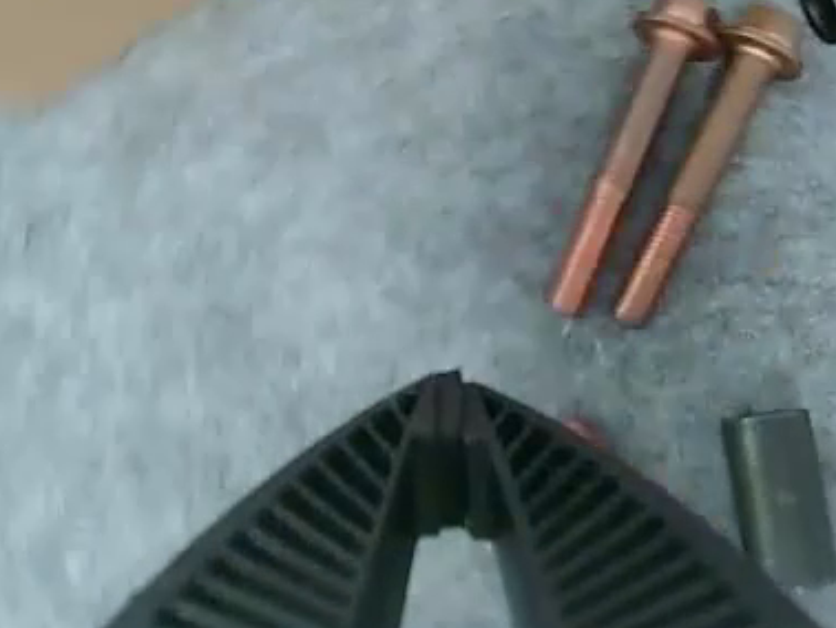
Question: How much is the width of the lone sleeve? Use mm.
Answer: 18 mm

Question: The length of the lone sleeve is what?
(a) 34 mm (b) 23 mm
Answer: (a)

